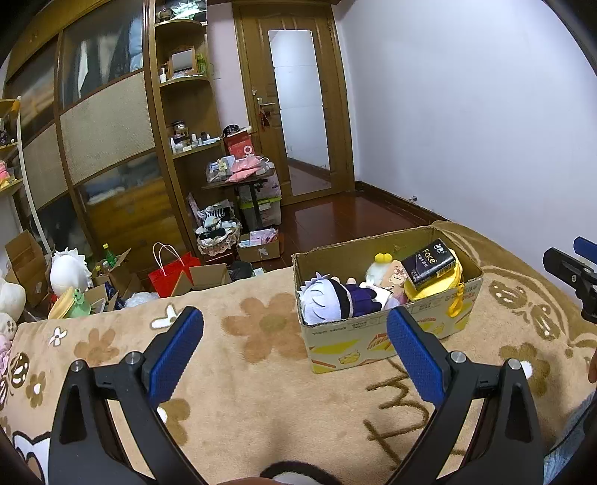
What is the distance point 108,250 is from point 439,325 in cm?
135.1

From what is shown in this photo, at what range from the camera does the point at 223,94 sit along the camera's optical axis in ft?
4.81

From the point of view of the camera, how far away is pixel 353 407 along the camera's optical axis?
0.723 ft

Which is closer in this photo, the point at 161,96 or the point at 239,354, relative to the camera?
the point at 239,354

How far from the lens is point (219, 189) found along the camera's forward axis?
1.46 m

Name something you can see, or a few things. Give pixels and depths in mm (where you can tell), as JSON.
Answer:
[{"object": "white-haired plush doll", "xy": [328, 298], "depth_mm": 250}, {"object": "cardboard box", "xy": [355, 335], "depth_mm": 233}, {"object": "red bag", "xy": [169, 270], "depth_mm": 850}, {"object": "tan flowered blanket", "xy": [243, 391], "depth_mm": 258}, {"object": "white plush", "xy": [69, 269]}, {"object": "black tissue pack", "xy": [429, 262], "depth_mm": 249}]

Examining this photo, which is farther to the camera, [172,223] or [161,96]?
[172,223]

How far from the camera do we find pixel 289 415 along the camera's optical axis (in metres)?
0.22

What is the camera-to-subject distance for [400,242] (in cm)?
34.5

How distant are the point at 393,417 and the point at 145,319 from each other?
480mm

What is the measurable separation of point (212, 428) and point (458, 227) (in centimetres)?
74.1

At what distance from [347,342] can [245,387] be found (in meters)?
0.15

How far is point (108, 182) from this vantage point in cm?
104.2

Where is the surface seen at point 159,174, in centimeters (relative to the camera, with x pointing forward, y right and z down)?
(114.3, -80.1, -40.8)

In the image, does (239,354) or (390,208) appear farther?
(390,208)

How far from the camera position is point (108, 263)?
0.92m

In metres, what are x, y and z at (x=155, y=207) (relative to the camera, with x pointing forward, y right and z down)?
(1.197, -0.847, -0.218)

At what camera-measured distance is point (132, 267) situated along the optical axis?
127.1 centimetres
